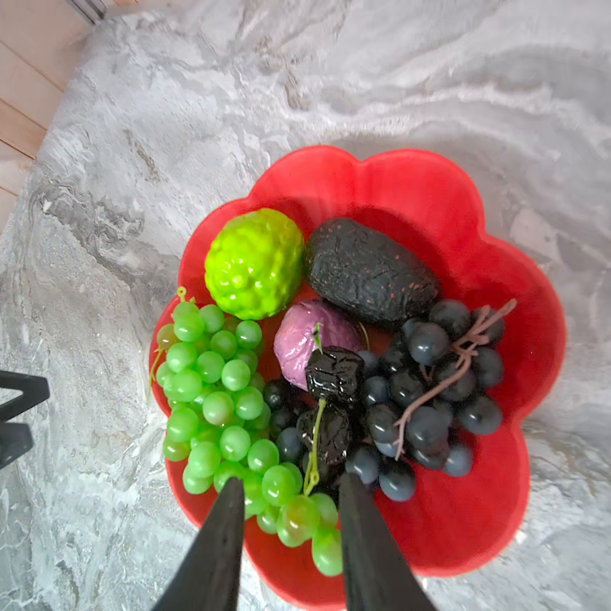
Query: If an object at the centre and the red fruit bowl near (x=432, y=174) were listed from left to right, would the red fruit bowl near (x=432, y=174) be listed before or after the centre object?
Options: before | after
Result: after
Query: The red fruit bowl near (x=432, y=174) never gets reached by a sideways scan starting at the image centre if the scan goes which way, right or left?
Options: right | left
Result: left
